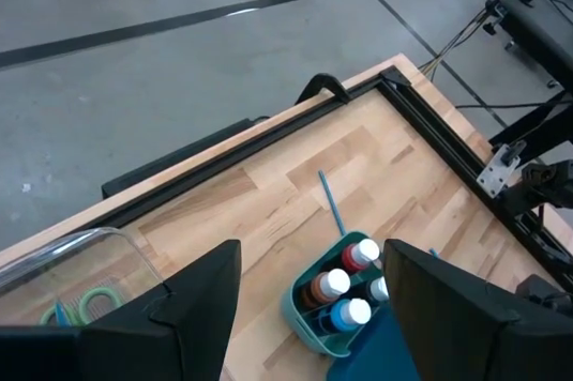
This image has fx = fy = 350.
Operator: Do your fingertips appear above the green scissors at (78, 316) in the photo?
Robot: Yes.
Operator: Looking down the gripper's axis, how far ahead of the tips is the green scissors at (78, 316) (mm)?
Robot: 189 mm forward.
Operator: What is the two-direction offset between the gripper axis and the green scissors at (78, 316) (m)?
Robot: 0.219 m left, 0.184 m down.
